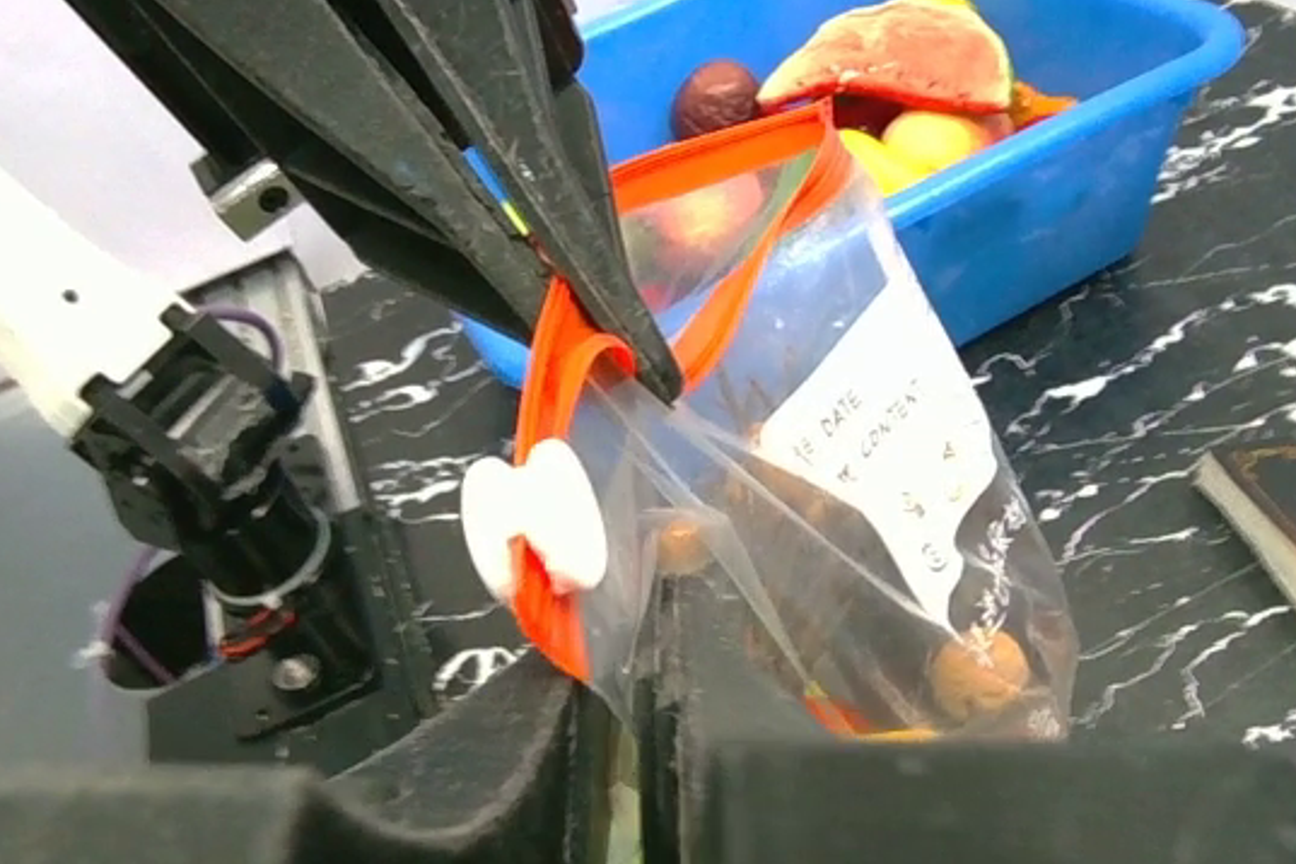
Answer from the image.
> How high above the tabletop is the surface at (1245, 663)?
0.000 metres.
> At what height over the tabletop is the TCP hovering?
0.264 metres.
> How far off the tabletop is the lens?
0.379 metres.
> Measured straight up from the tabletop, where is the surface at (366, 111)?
0.320 metres.
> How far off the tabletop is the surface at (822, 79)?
0.089 metres.
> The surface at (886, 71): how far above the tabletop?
0.092 metres.
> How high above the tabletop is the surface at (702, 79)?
0.088 metres.
